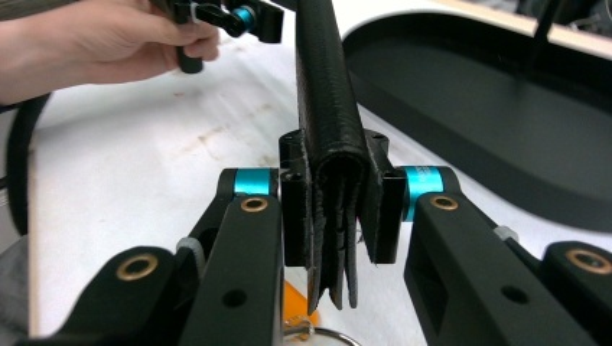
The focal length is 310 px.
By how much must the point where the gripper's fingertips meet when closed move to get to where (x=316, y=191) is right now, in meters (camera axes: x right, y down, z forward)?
(-0.006, -0.003, -0.021)

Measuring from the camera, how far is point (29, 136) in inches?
12.57

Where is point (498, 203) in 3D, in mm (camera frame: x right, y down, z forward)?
(126, 20, 202)

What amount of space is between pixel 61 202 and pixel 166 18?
17.1 centimetres

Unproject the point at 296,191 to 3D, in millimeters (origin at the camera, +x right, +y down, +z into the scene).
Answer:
(-2, 5, 85)

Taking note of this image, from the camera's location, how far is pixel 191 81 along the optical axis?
1.190 feet

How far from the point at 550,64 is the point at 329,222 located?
0.297m

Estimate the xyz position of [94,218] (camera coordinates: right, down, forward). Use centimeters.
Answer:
(-16.0, 3.4, 23.7)

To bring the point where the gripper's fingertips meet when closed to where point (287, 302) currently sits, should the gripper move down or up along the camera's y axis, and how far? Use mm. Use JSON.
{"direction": "down", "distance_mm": 62}

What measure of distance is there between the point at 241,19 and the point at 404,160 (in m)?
0.153

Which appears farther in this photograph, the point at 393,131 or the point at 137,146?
the point at 137,146

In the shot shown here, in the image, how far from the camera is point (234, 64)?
0.378m

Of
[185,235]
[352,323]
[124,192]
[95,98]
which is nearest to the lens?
[352,323]

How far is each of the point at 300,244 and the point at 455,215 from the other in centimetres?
4.3

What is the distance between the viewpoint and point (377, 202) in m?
0.087

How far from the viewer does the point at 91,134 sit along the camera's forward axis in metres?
0.313

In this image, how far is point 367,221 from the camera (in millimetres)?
95

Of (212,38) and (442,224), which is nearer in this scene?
(442,224)

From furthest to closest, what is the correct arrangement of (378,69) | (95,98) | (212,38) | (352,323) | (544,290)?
(95,98)
(378,69)
(212,38)
(352,323)
(544,290)

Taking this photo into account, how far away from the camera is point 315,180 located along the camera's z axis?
3.58 inches

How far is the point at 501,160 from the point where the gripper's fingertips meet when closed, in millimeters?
136

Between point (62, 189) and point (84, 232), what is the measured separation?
6.3 cm

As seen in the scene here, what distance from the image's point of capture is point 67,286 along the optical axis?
201 mm

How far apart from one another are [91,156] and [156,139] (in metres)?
0.061

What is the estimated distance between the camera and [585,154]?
0.724 ft

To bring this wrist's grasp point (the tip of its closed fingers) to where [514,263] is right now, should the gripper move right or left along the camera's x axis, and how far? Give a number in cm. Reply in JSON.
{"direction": "right", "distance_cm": 2.9}

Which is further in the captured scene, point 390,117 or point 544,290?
point 390,117
